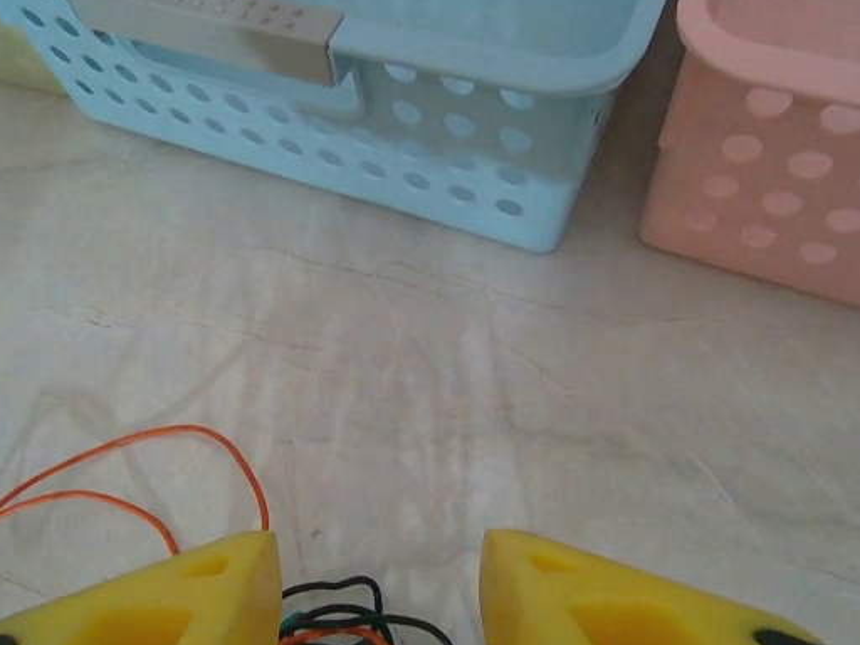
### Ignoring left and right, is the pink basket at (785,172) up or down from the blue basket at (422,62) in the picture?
down

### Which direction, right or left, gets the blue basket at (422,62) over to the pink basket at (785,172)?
right

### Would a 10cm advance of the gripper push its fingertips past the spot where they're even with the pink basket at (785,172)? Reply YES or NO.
YES

